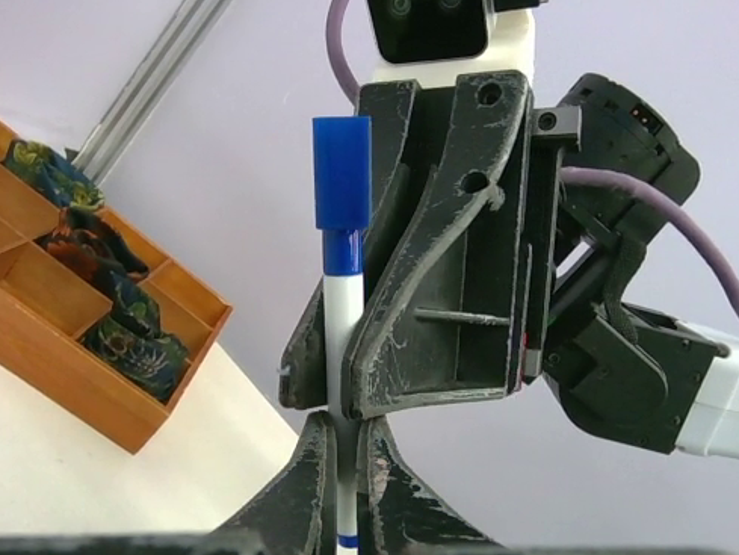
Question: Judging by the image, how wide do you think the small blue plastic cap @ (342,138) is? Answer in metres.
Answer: 0.012 meters

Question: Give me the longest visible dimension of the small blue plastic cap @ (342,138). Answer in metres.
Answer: 0.022 meters

